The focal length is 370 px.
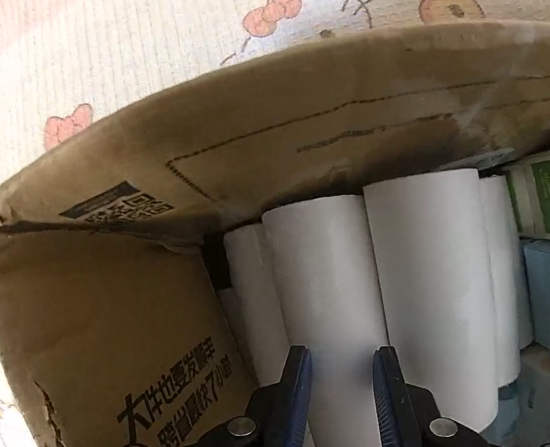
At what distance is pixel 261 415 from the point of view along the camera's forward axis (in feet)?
0.276

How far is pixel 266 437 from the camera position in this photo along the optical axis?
0.242 feet

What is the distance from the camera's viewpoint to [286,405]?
0.086m

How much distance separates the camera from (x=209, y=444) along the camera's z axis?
70mm

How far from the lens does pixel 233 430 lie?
7.5 cm

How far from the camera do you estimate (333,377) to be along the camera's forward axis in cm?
12.8

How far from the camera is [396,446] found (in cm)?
6.7

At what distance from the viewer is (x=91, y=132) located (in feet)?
0.211

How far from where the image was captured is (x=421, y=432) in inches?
2.67
